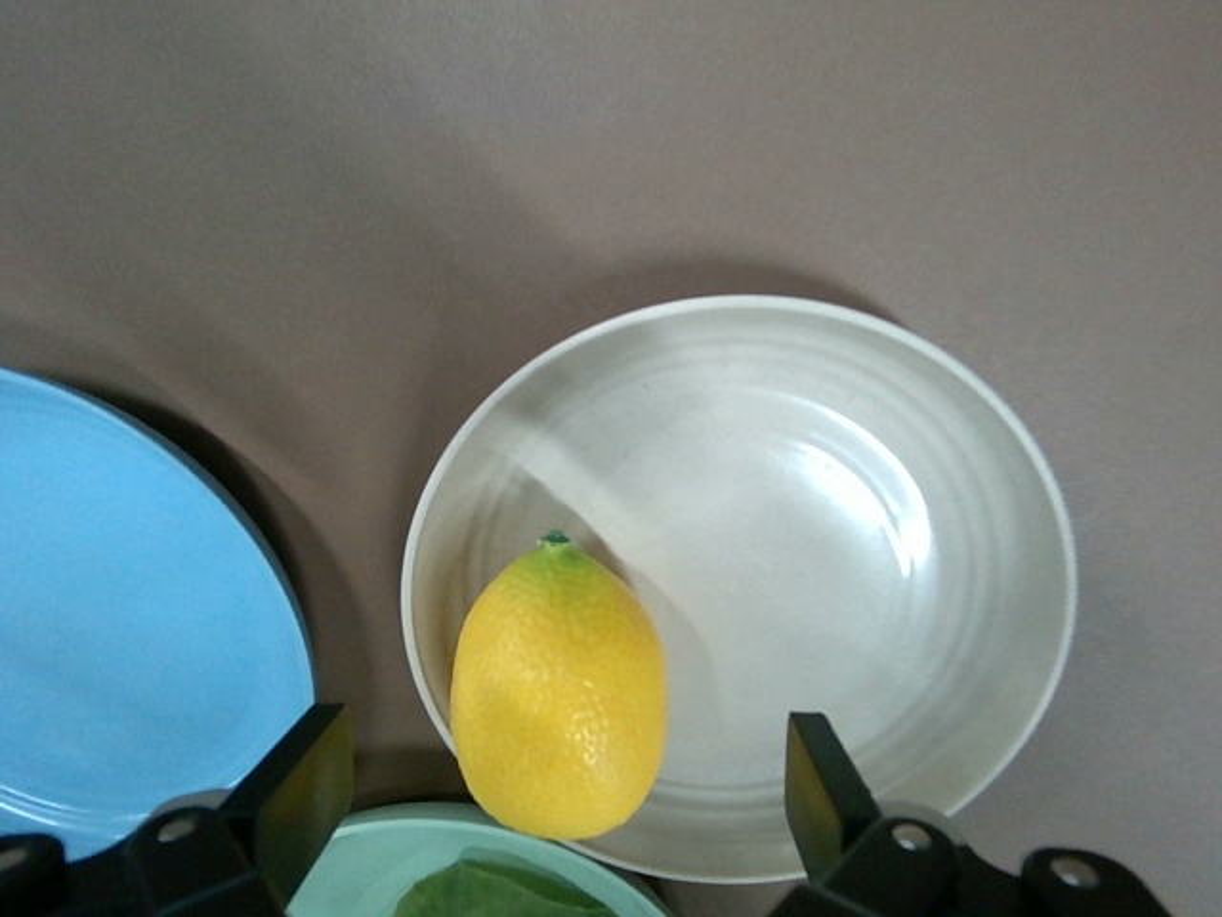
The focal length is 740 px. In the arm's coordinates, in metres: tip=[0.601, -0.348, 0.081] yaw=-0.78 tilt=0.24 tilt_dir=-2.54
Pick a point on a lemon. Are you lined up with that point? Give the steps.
Lemon: pixel (558, 690)
Where the gripper would land: (582, 670)
Error right in the image ≈ -0.006 m
Error up in the image ≈ -0.005 m
Image right, in the arm's axes = (cos(yaw), sin(yaw)) = (cos(-0.78), sin(-0.78)) = (0.711, -0.703)
Image up, in the arm's axes = (-sin(yaw), cos(yaw)) = (0.703, 0.711)
Move = error right × image right + error up × image up = -0.006 × (0.711, -0.703) + (-0.005) × (0.703, 0.711) = (-0.008, 0.001) m
Target = tip + move = (0.601, -0.348) + (-0.008, 0.001) = (0.593, -0.347) m
Distance to move = √((-0.008)² + 0.001²) = 0.008 m
Lined up (within 0.02 m)? 0.008 < 0.02, so yes
